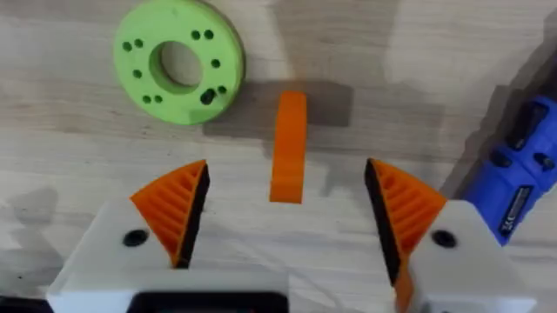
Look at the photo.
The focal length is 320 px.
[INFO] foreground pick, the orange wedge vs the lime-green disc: orange wedge
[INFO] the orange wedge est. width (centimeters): 2.0
